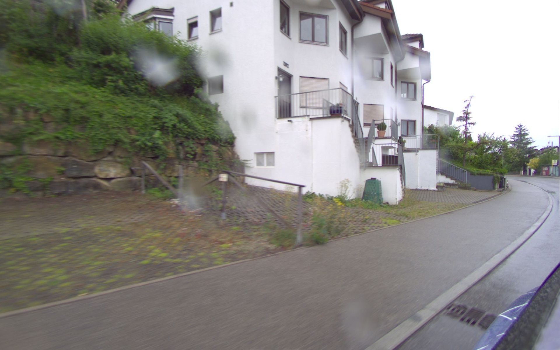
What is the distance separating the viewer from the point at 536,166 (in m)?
70.0

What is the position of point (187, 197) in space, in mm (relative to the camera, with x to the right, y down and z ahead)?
(-2651, 733, 8616)

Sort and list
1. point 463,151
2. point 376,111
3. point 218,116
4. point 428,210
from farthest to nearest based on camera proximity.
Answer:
point 463,151 > point 376,111 > point 218,116 > point 428,210

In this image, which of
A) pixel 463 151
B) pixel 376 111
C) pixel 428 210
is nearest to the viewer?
pixel 428 210

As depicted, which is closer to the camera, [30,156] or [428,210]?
[30,156]

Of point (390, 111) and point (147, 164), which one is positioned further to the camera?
point (390, 111)

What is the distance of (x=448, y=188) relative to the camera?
20008mm

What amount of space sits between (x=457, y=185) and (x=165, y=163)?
20916mm

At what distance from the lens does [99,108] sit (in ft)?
28.0

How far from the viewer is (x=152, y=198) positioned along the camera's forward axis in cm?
815

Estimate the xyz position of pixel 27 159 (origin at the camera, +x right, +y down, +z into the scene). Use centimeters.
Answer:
(-615, -30, 715)

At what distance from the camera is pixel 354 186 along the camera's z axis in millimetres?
11788

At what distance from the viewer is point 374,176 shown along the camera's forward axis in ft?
38.9

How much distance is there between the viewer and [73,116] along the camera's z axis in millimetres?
8107

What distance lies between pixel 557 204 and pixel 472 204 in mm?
5164

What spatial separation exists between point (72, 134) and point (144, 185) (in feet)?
7.50

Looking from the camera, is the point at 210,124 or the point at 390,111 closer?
the point at 210,124

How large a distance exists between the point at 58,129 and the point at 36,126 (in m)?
0.49

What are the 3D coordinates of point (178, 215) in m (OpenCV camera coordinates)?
(-2.23, 0.95, 6.59)

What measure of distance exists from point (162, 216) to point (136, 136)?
363 centimetres

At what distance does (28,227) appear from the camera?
505 cm

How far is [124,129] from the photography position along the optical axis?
8900 mm

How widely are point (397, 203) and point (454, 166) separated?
45.9ft
